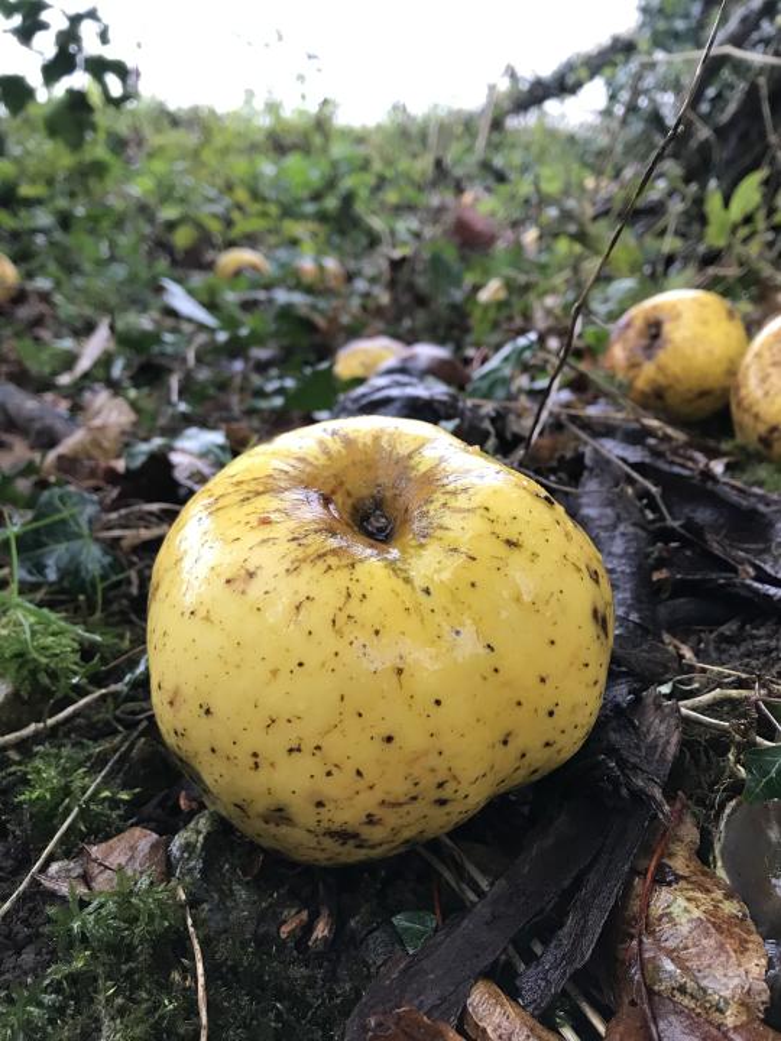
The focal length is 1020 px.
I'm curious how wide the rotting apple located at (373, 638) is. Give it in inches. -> The rotting apple located at (373, 638) measures 3.1 inches across.
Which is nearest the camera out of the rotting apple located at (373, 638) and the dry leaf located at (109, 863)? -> For the rotting apple located at (373, 638) versus the dry leaf located at (109, 863), closer to the camera is the rotting apple.
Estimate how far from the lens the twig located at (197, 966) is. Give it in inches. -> The twig located at (197, 966) sits 6.8 inches from the camera.
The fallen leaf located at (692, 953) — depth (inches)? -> The fallen leaf located at (692, 953) sits 6.6 inches from the camera.
